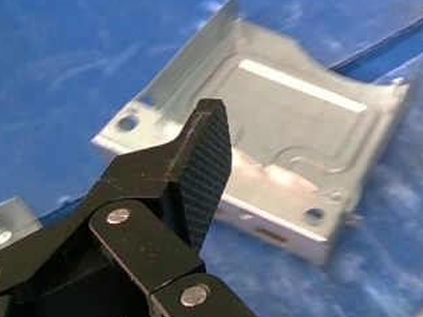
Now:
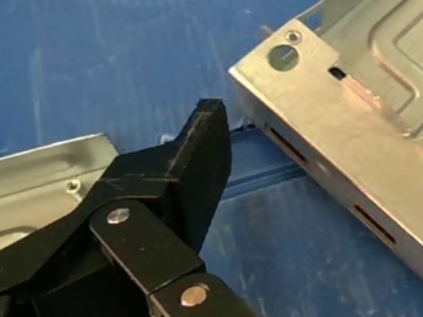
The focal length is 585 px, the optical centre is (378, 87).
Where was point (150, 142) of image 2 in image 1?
[53, 204]
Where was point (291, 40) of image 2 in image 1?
[132, 113]
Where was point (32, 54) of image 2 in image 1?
out of view
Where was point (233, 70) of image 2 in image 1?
[98, 137]
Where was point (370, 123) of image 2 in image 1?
hidden
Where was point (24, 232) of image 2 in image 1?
out of view
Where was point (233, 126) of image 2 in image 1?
hidden
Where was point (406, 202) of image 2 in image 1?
hidden
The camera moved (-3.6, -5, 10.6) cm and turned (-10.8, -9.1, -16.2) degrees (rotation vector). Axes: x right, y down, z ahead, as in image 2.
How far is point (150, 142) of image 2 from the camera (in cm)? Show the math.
Same point in image 1: (53, 204)
Lens distortion: small
Without the rotation = (53, 204) rotated by (10.8, 9.1, 16.2) degrees = (163, 14)
Disparity in y = 14 - 142 = -128 px
Pixels from centre = 14 - 87 = -73 px
Depth = (focal length · move down - pixels from centre · move ahead) / disparity = (585 · (-5) - (-73) · 10.6) / (-128) = (-2925 - (-773.8)) / (-128) = -2151.2 / (-128) = 16.8 cm
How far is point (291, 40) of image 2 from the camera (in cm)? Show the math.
Same point in image 1: (132, 113)
Lens distortion: small
Without the rotation = (132, 113) rotated by (10.8, 9.1, 16.2) degrees = (248, -50)
Disparity in y = -50 - 40 = -90 px
Pixels from centre = -50 - 87 = -137 px
Depth = (focal length · move down - pixels from centre · move ahead) / disparity = (585 · (-5) - (-137) · 10.6) / (-90) = (-2925 - (-1452.2)) / (-90) = -1472.8 / (-90) = 16.4 cm
